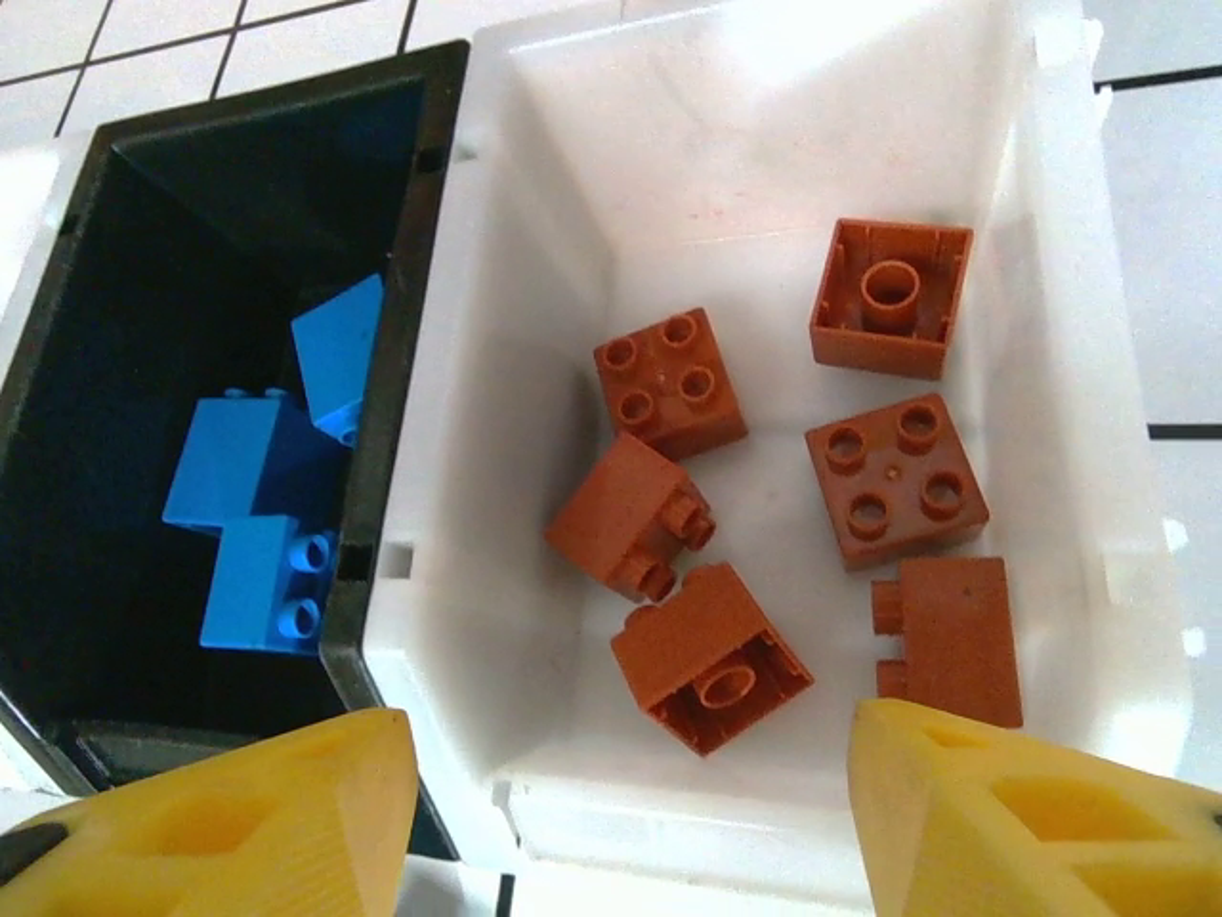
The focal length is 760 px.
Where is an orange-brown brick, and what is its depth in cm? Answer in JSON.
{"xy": [663, 377], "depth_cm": 19.2}
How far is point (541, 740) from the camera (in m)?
0.171
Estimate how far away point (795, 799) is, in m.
0.135
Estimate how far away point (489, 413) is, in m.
0.154
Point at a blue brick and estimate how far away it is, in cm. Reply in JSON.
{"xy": [273, 568], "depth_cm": 17.9}
